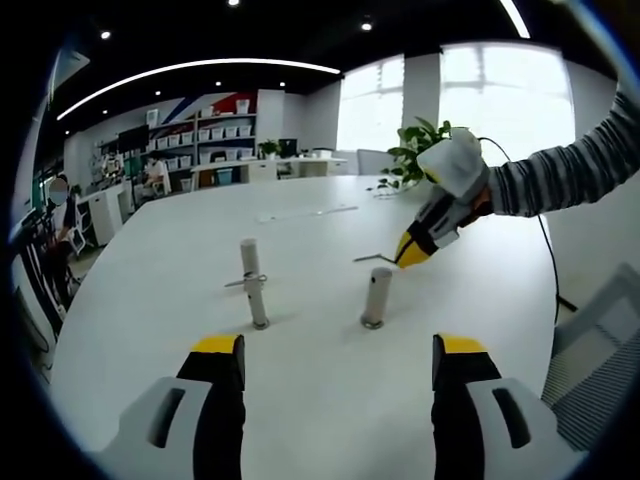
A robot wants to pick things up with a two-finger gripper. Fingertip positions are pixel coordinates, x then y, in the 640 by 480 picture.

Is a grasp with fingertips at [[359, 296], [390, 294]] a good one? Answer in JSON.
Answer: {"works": true}

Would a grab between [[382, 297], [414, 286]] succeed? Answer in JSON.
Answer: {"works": false, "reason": "finger_hits_object"}

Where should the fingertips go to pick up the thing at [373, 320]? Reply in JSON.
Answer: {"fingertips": [[356, 293], [397, 301]]}

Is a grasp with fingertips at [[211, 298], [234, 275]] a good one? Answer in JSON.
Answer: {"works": false, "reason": "misses"}

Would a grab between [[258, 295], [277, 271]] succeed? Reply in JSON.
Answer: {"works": false, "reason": "finger_hits_object"}

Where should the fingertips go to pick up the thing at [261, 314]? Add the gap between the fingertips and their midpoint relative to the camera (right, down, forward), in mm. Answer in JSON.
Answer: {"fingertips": [[246, 312], [264, 291]], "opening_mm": 33, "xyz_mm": [-74, 54, 187]}

